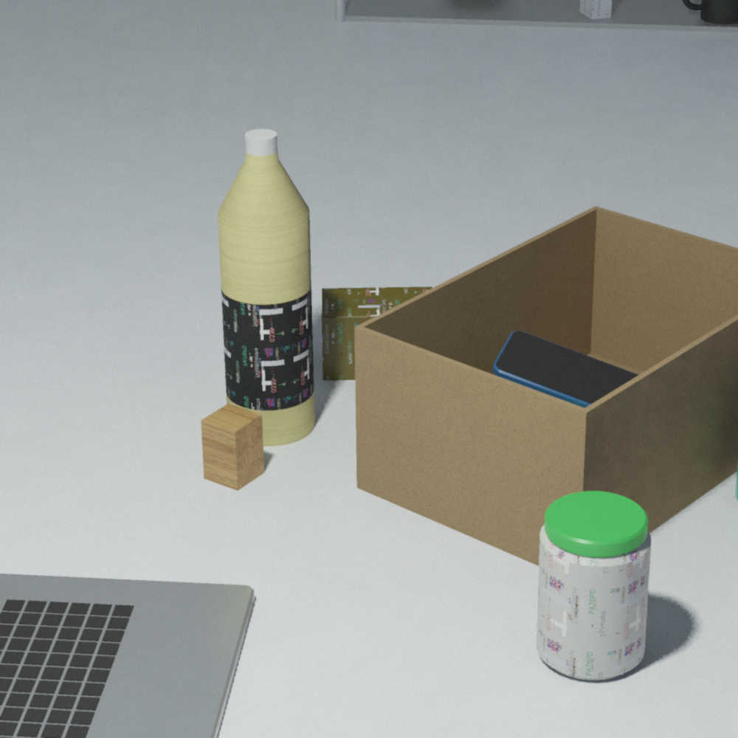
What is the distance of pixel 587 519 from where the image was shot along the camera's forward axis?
5.356ft

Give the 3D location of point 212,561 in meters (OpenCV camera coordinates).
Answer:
(-0.140, 0.173, 1.829)

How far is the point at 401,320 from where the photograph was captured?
1911 mm

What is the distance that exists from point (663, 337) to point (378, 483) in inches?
15.04

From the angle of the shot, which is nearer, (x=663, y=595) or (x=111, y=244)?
(x=663, y=595)

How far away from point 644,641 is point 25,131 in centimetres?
146.0

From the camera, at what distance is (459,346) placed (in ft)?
6.551

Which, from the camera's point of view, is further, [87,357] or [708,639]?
[87,357]

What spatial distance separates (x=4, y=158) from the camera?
8.989ft

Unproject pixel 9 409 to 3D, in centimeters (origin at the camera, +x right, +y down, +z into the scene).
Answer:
(-37.0, 4.1, 209.5)

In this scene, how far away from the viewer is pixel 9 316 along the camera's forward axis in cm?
229.3

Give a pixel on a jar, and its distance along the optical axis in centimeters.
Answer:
[593,585], 161.5 centimeters

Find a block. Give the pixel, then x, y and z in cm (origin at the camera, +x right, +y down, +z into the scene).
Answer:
[232, 446], at (-12.8, 7.3, 192.2)

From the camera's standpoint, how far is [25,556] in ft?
6.041

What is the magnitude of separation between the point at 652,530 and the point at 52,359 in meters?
0.702

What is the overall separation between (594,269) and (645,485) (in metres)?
0.378

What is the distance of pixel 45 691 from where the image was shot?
5.360 feet

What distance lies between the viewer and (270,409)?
2.000 m
